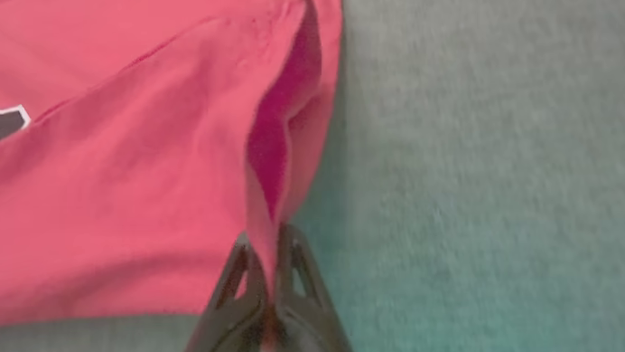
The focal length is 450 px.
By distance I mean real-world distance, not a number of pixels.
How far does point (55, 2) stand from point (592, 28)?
9.70 inches

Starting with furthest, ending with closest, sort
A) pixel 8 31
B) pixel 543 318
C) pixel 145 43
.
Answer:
pixel 8 31
pixel 145 43
pixel 543 318

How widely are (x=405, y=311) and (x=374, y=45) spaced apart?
0.093 meters

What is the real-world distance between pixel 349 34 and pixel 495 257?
0.093 meters

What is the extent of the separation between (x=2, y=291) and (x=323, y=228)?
11.5 centimetres

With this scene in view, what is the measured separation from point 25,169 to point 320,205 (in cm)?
12.3

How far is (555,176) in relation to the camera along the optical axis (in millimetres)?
130

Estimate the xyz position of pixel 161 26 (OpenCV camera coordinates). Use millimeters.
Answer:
(-67, -66, 194)

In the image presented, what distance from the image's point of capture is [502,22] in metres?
0.156

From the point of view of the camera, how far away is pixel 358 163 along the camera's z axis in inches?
5.67

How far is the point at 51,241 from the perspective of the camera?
151 millimetres

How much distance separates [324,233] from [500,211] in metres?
0.049

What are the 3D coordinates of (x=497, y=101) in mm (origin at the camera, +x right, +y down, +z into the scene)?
(56, -22, 143)

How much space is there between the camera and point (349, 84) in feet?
0.519

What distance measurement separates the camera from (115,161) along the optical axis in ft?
0.512

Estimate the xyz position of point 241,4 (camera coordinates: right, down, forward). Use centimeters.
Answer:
(-2.9, -7.0, 18.4)

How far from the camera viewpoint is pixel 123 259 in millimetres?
137

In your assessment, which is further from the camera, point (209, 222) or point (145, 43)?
point (145, 43)

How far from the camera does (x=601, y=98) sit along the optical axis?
137 millimetres

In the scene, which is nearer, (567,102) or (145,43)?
(567,102)

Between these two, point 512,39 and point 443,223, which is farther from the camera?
point 512,39

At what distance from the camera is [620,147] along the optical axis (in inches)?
5.09

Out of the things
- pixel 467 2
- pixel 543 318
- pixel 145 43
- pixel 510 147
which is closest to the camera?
pixel 543 318
